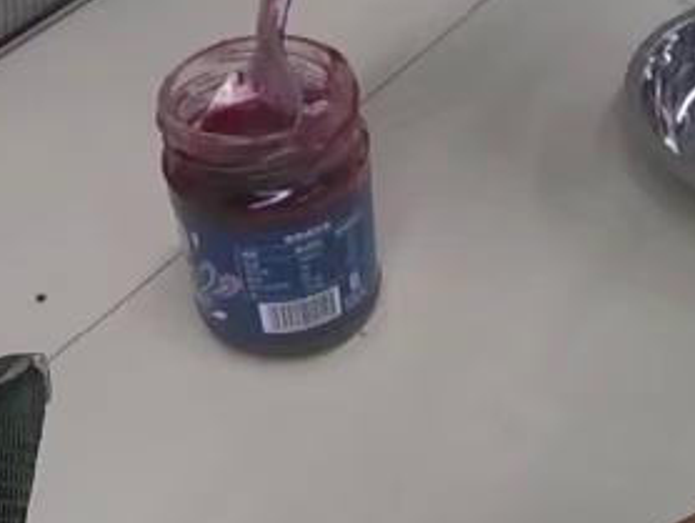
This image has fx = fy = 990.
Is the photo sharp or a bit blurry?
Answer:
A bit blurry
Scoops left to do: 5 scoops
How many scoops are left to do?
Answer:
5 scoops
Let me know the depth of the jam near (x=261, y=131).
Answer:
25.7 centimeters
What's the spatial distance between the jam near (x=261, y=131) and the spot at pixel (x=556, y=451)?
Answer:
11.6 centimeters
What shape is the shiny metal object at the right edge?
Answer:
Rounded, like a bowl
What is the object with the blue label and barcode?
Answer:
It is an open glass jar with dark red contents.
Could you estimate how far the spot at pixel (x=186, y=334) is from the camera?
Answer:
31.4 centimeters
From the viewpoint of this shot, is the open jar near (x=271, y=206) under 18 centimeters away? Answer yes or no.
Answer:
no
